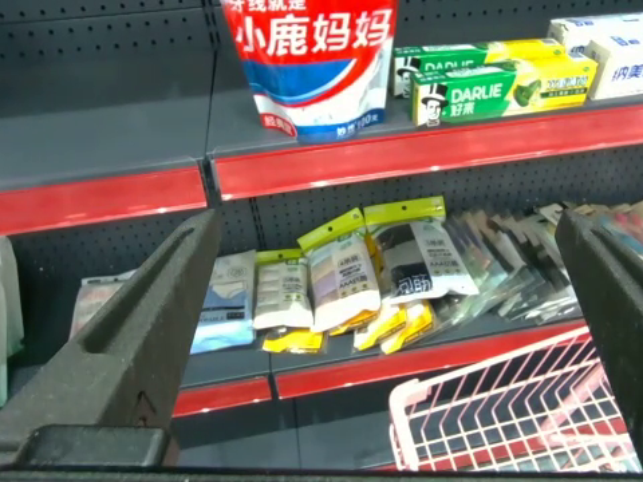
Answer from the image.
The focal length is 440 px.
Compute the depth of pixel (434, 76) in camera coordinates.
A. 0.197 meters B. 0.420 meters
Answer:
B. 0.420 meters
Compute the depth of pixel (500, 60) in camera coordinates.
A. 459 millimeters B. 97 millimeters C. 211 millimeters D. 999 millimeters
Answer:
A. 459 millimeters
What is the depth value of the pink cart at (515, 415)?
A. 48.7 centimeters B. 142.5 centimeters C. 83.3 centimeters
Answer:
C. 83.3 centimeters
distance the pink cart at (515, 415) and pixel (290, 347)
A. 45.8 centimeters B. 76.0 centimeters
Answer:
A. 45.8 centimeters
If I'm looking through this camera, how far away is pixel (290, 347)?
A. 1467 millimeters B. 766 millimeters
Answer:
B. 766 millimeters
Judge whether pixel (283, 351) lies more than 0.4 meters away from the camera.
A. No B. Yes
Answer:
B. Yes
